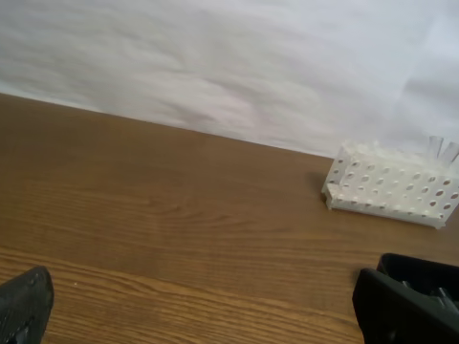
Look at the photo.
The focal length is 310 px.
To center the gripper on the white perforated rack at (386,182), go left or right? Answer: Right!
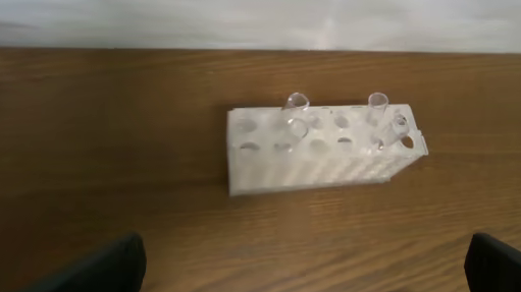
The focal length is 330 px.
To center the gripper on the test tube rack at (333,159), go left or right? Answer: Right!
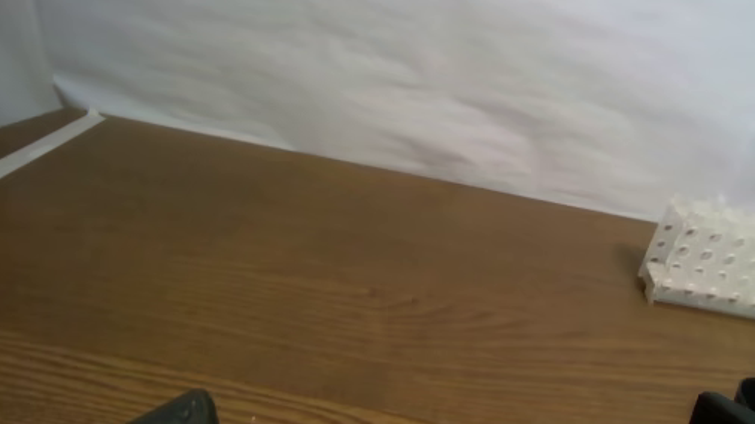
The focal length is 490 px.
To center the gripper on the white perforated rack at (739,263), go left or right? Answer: Right!
